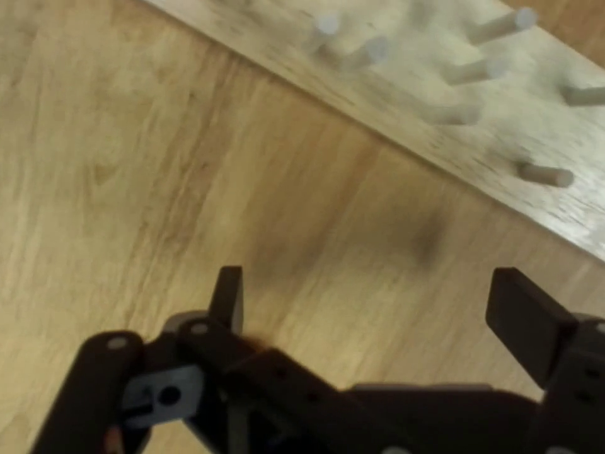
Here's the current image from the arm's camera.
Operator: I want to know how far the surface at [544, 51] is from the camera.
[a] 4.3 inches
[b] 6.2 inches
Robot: b
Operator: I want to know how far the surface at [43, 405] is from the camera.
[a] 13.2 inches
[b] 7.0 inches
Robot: b
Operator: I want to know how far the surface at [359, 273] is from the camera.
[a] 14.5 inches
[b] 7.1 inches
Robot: b
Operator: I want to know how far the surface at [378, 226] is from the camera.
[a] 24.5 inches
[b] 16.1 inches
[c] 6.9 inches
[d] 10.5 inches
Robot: c
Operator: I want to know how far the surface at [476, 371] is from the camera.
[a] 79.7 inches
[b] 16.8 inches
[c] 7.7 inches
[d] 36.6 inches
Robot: c
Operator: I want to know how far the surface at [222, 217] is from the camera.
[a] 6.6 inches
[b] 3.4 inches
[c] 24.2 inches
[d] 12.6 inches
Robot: a
